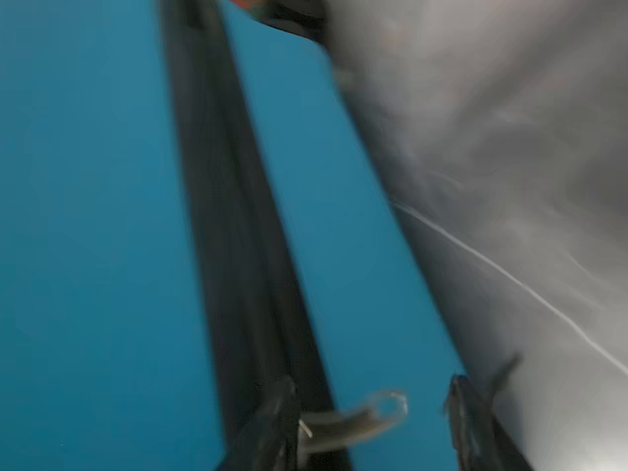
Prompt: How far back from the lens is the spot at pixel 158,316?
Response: Its depth is about 0.107 metres.

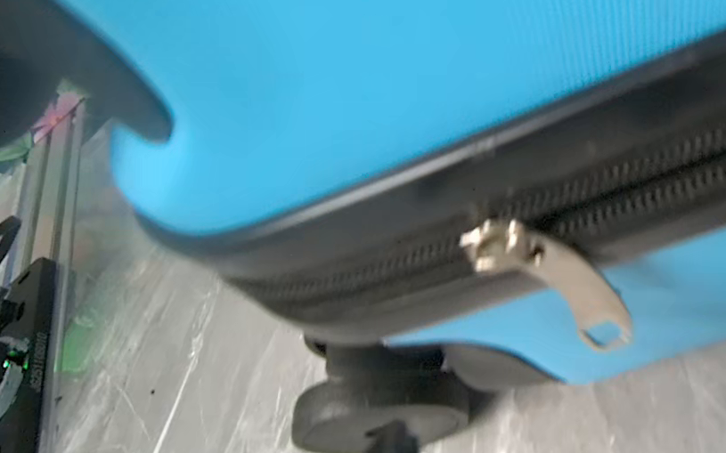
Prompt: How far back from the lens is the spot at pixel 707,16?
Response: Its depth is about 0.062 metres.

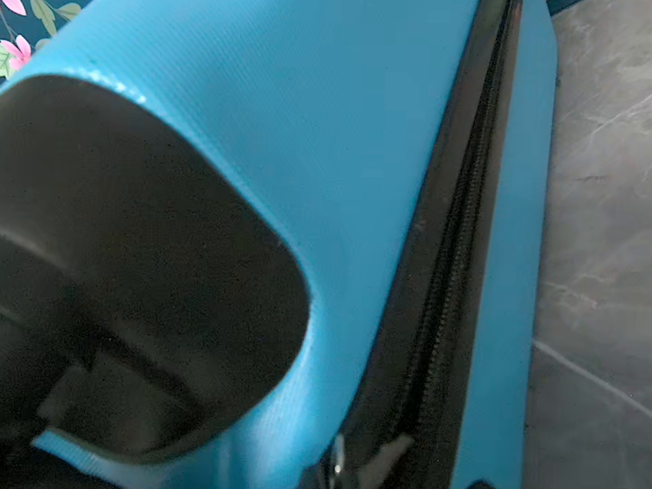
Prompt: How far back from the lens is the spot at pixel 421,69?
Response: Its depth is about 0.138 metres.

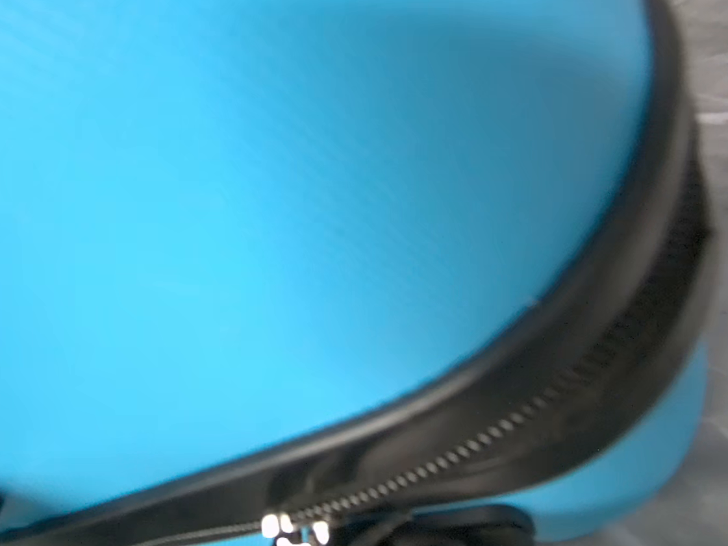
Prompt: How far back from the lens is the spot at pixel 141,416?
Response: Its depth is about 0.057 metres.

